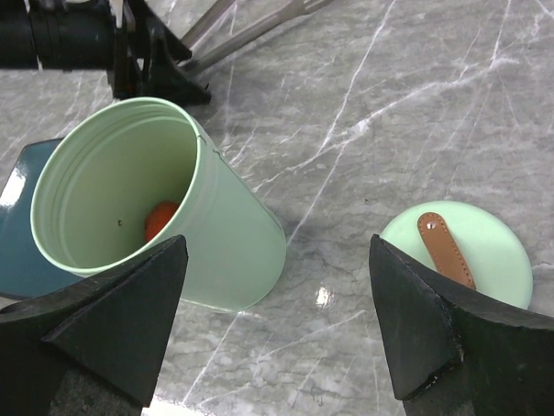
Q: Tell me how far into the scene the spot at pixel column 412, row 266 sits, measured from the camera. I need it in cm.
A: Somewhere near 10.6 cm.
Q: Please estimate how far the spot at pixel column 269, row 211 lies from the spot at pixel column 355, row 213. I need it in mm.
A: 74 mm
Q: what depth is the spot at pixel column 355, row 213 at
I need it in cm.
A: Maybe 30.9 cm.
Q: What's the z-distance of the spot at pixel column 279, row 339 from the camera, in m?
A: Its depth is about 0.290 m.
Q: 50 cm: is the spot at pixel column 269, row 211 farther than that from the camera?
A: No
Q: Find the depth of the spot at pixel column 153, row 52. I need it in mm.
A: About 307 mm.
